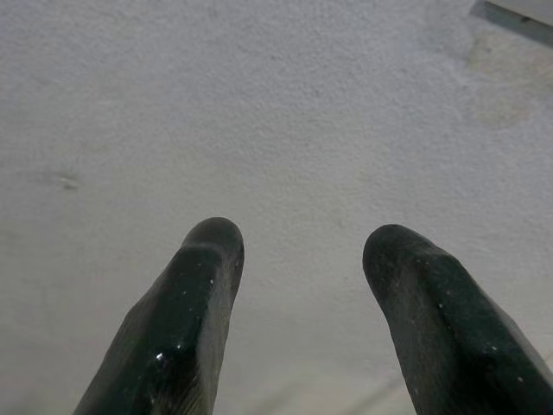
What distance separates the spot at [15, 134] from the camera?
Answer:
around 207 millimeters
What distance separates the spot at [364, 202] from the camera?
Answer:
around 243 millimeters
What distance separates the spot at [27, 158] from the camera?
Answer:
around 218 millimeters
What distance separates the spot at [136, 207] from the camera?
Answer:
around 242 millimeters
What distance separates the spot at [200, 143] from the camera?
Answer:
around 213 millimeters
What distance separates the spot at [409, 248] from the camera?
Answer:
around 84 millimeters
